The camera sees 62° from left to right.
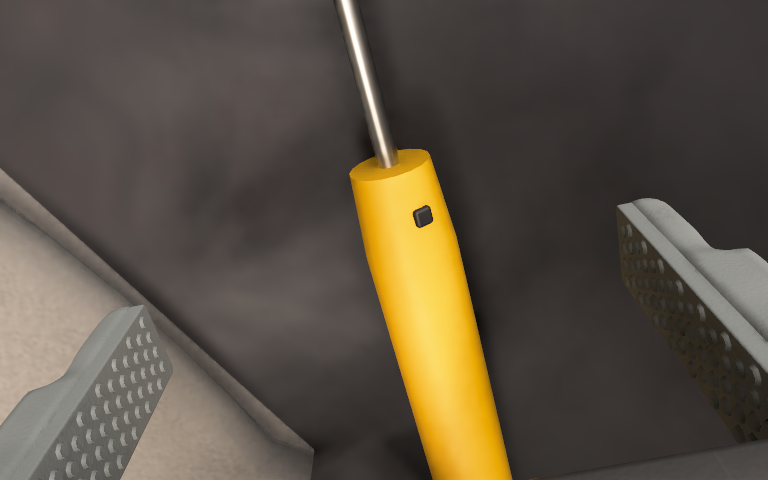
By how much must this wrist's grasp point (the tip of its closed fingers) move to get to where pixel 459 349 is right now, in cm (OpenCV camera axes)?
(2.2, 1.9, 3.0)

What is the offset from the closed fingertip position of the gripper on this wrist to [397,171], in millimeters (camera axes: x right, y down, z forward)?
(4, -30, 11)

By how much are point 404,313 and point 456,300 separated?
0.049ft

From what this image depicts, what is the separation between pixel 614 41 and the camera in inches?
6.71

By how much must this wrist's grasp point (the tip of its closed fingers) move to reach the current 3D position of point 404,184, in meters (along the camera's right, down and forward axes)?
(0.006, -0.026, 0.010)

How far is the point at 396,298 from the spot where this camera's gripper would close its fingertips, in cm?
2.3

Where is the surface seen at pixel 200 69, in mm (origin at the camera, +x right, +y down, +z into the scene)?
(-49, -46, 173)

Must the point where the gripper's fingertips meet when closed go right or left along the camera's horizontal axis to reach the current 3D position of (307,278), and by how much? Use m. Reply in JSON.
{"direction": "left", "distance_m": 0.023}

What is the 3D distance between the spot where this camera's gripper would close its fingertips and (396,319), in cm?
2.9

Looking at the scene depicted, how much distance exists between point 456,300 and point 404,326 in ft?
0.053

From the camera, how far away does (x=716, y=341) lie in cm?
10.1

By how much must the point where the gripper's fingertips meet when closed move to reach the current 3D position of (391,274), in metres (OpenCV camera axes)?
(0.003, -0.003, 0.019)

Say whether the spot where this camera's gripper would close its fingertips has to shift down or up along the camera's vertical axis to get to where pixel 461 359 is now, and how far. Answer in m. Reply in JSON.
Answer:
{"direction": "down", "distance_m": 0.022}

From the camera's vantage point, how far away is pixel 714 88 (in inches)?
6.92

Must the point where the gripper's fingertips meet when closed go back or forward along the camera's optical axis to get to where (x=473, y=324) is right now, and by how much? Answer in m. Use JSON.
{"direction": "forward", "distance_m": 0.033}

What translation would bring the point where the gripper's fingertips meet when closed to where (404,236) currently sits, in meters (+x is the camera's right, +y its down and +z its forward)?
(0.006, -0.013, 0.014)

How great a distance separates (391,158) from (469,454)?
0.094 meters

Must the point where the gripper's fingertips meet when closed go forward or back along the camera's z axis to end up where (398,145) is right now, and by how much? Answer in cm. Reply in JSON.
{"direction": "forward", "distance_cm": 3.0}

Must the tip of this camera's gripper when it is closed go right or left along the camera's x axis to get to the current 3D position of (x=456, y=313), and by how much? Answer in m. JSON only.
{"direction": "right", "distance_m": 0.021}

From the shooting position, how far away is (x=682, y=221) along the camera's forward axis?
5.06 inches
